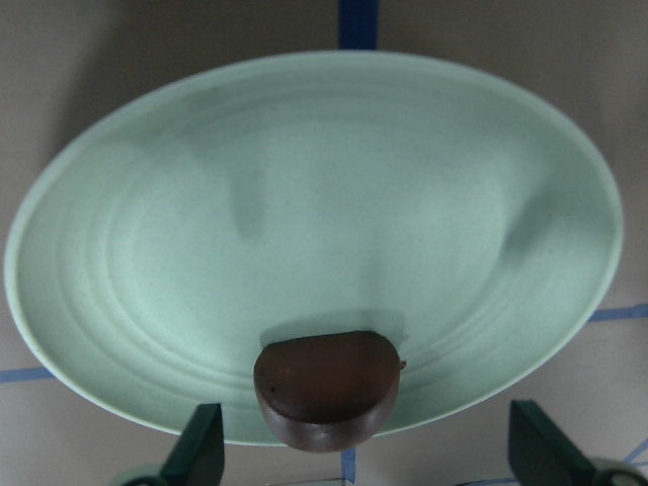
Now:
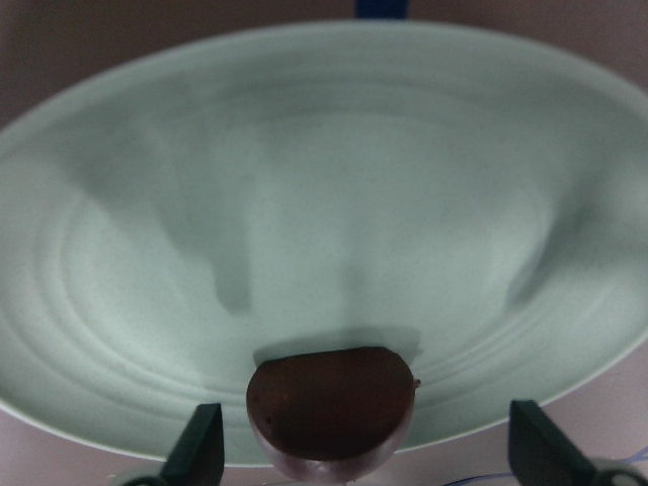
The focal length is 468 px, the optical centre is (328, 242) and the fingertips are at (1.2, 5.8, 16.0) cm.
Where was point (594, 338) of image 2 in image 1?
[552, 317]
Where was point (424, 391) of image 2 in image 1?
[410, 376]
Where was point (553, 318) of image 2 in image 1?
[517, 302]
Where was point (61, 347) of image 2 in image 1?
[99, 322]
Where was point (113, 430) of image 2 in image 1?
[138, 403]
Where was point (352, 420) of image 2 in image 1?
[345, 390]
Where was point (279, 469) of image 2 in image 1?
[283, 439]
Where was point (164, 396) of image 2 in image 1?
[181, 376]
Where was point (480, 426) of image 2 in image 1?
[461, 406]
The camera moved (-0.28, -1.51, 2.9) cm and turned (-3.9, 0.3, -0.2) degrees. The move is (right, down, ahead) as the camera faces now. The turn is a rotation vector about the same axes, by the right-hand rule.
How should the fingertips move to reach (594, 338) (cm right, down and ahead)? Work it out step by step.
Same point in image 1: (552, 317)
Lens distortion: small
Without the rotation = (552, 317) rotated by (3.9, -0.3, 0.2) degrees = (547, 285)
Parallax in y = 285 − 338 = -53 px
Pixels from centre = 285 − 242 = 43 px
Depth = (focal length × move down − pixels from centre × move ahead) ÷ parallax = (468 × (-1.51) − 43 × 2.9) ÷ (-53) = (-706.68 − 124.7) ÷ (-53) = -831.38 ÷ (-53) = 15.7 cm
Right of the camera = (x − centre x) × depth ÷ focal length = (594 − 328) × 15.7 ÷ 468 = 8.9 cm
Down from the camera = (y − centre y) × depth ÷ focal length = (338 − 242) × 15.7 ÷ 468 = 3.2 cm
Offset = (right, down, depth) − fingertips = (8.9, 3.2, 15.7) − (1.2, 5.8, 16.0) = (7.7, -2.6, -0.3) cm
Would closing now pinch that exact spot? no
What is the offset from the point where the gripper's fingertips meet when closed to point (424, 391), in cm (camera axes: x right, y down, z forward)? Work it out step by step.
Same point in image 1: (410, 376)
Lens distortion: small
Without the rotation = (410, 376) rotated by (3.9, -0.3, 0.2) degrees = (406, 342)
Parallax in y = 342 − 391 = -49 px
Pixels from centre = 342 − 242 = 100 px
Depth = (focal length × move down − pixels from centre × move ahead) ÷ parallax = (468 × (-1.51) − 100 × 2.9) ÷ (-49) = (-706.68 − 290) ÷ (-49) = -996.68 ÷ (-49) = 20.3 cm
Right of the camera = (x − centre x) × depth ÷ focal length = (424 − 328) × 20.3 ÷ 468 = 4.2 cm
Down from the camera = (y − centre y) × depth ÷ focal length = (391 − 242) × 20.3 ÷ 468 = 6.5 cm
Offset = (right, down, depth) − fingertips = (4.2, 6.5, 20.3) − (1.2, 5.8, 16.0) = (3.0, 0.7, 4.3) cm
Would closing now pinch that exact spot? no
